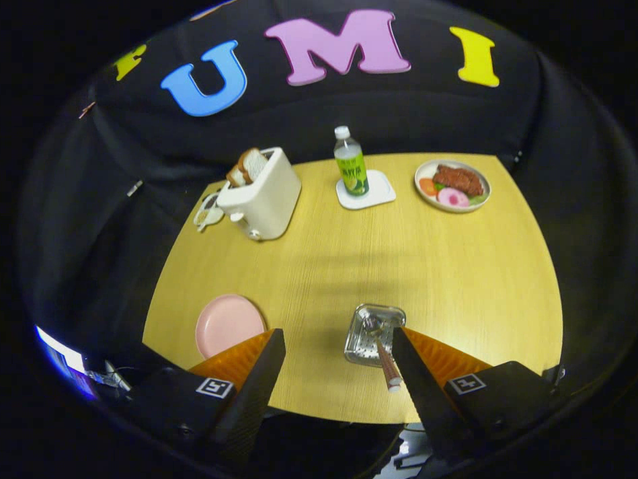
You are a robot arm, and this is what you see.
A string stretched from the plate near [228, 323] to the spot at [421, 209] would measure 54.0cm.
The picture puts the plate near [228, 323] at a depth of 45.1cm.
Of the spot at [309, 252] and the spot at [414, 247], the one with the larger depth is the spot at [309, 252].
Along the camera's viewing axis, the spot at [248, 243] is 59.9cm out.
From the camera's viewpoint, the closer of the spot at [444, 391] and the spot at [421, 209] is the spot at [444, 391].
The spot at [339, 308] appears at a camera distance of 40.5cm.
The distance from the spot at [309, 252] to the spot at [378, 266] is 16.7cm.
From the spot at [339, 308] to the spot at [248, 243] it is 33.7cm.
